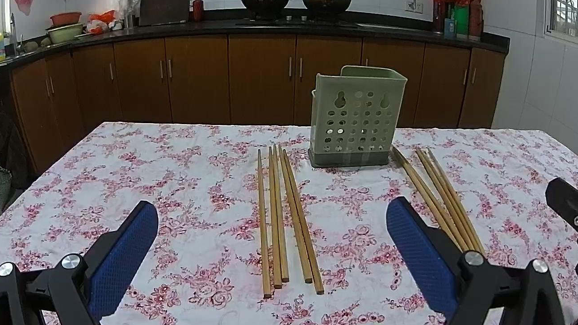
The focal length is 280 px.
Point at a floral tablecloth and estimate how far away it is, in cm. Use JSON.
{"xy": [193, 189], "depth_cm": 34.7}
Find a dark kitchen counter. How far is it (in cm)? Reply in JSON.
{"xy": [313, 29], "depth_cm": 141.6}
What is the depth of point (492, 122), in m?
1.592
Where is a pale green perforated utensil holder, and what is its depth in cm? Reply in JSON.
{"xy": [353, 122], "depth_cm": 38.2}
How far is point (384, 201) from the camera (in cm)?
32.6
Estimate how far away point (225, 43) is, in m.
1.461
